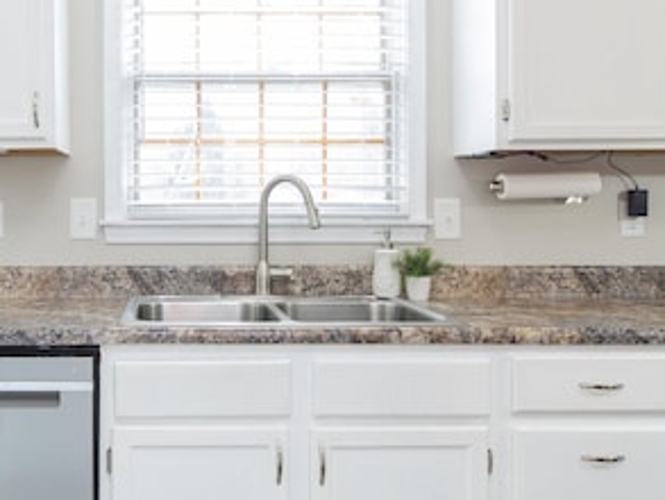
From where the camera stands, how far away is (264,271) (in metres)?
2.81

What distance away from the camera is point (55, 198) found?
2.85 meters

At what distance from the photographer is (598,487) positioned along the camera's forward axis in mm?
2300

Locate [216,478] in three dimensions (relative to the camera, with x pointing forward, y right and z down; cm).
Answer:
(218, -27, 54)

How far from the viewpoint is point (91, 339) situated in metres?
2.13

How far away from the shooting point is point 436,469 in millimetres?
2256

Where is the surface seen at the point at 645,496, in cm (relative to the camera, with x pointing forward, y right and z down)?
(231, 73, 58)

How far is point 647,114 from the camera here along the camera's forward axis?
269cm

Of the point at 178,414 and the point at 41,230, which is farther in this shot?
the point at 41,230

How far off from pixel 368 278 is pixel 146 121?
0.84m

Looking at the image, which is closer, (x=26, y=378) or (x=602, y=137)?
(x=26, y=378)

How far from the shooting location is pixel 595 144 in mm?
2693

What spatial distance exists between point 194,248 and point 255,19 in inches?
29.0

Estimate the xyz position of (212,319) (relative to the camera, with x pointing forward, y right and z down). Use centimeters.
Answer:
(279, -36, 21)

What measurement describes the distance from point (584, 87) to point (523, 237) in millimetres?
554

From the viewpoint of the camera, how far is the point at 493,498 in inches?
89.6

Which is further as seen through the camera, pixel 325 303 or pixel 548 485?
pixel 325 303

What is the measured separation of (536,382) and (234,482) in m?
0.75

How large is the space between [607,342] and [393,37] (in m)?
1.20

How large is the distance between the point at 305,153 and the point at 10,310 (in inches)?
40.6

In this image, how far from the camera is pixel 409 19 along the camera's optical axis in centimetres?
298
